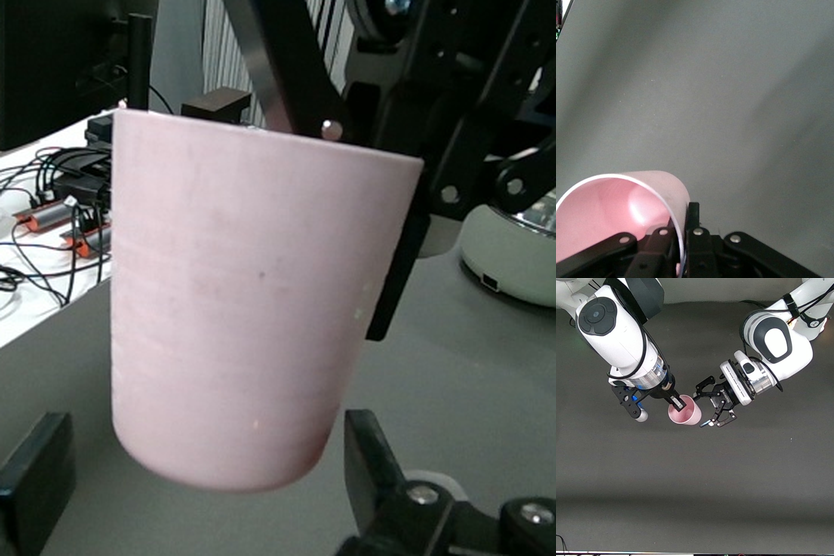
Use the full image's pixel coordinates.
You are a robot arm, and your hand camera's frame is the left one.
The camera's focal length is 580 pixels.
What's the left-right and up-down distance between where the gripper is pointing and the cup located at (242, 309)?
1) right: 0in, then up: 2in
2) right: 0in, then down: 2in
1) right: 0in, then up: 2in
